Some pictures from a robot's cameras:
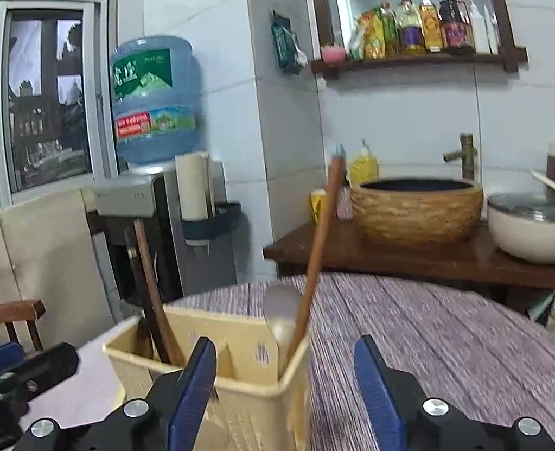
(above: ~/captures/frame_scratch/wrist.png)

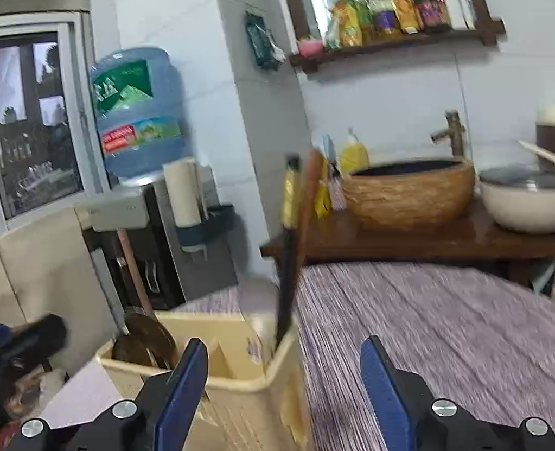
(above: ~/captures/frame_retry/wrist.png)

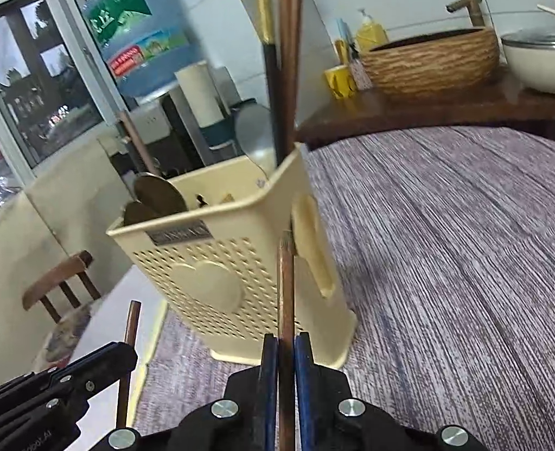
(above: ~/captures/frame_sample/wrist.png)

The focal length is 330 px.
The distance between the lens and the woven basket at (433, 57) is 23.5 in.
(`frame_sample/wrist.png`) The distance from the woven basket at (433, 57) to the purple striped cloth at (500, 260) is 21.4 in.
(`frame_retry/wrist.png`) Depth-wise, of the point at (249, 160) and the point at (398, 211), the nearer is the point at (398, 211).
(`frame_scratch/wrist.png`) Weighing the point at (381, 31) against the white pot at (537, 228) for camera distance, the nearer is the white pot at (537, 228).
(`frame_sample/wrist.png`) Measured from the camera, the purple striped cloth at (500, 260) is 9.7 in away.
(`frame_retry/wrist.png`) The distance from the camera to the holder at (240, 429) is 6.9 in.
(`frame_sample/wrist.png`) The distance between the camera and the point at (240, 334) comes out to 9.8 in.
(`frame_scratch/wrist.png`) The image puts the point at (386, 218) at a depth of 30.4 in.
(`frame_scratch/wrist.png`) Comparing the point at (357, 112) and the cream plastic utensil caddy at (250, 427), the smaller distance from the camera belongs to the cream plastic utensil caddy at (250, 427).
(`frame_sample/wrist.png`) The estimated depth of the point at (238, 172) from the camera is 9.2 in.
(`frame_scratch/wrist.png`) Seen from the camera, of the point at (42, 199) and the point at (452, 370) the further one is the point at (42, 199).
